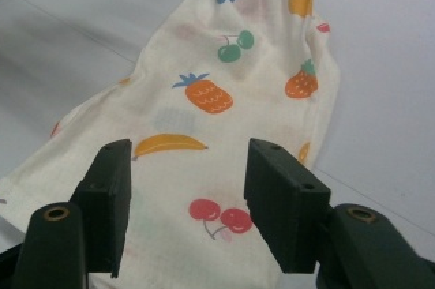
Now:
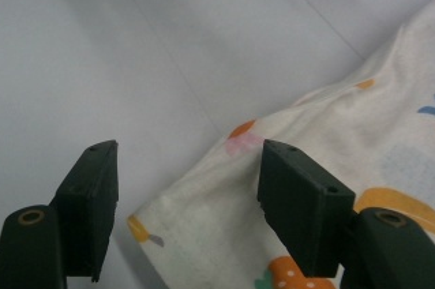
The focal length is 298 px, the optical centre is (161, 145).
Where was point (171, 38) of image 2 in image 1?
[20, 96]
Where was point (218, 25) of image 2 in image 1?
[52, 79]
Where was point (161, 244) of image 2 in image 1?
[5, 203]
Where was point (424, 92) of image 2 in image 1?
[172, 75]
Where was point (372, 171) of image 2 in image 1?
[148, 127]
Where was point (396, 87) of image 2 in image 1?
[146, 77]
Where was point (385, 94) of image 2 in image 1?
[139, 83]
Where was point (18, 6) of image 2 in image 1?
out of view
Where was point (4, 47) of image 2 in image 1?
out of view
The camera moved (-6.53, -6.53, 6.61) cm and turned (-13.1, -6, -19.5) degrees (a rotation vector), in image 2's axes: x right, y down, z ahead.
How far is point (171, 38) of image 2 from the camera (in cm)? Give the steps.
Match in image 1: (20, 96)
Lens distortion: small
With the camera's turn undone = (20, 96) rotated by (13.1, 6, 19.5) degrees = (83, -16)
Parallax in x = 83 − 171 = -88 px
Pixels from centre = 83 − 161 = -78 px
Depth = (focal length × move right − pixels from centre × move ahead) ÷ parallax = (298 × (-6.53) − (-78) × 6.61) ÷ (-88) = (-1945.94 − (-515.58)) ÷ (-88) = -1430.36 ÷ (-88) = 16.3 cm
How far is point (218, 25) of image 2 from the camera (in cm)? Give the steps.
Match in image 1: (52, 79)
Lens distortion: small
With the camera's turn undone = (52, 79) rotated by (13.1, 6, 19.5) degrees = (119, -24)
Parallax in x = 119 − 218 = -99 px
Pixels from centre = 119 − 161 = -42 px
Depth = (focal length × move right − pixels from centre × move ahead) ÷ parallax = (298 × (-6.53) − (-42) × 6.61) ÷ (-99) = (-1945.94 − (-277.62)) ÷ (-99) = -1668.32 ÷ (-99) = 16.9 cm
